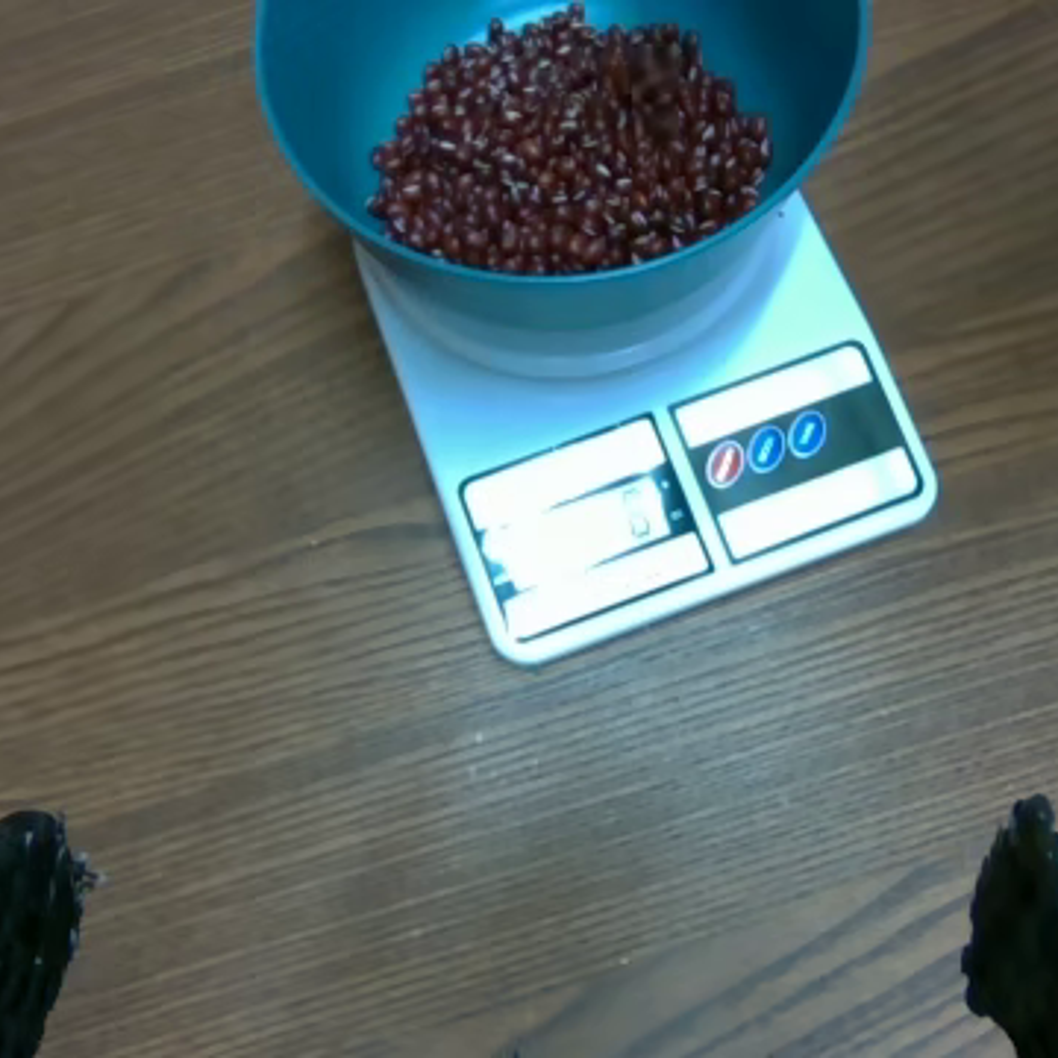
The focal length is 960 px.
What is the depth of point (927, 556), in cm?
31.6
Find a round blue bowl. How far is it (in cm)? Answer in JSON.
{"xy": [345, 48], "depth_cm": 29.6}
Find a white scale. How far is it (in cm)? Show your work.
Location: (671, 456)
Opposite edges: (431, 463), (859, 307)
Span in the image = √((859 − 431)² + (463 − 307)²) = 456 px
Real span ≈ 15.1 cm
Distance = focal length × real span ÷ span in the image = 960 × 15.1 ÷ 456 = 31.8 cm
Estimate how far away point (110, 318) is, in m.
0.36
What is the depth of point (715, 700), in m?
0.31
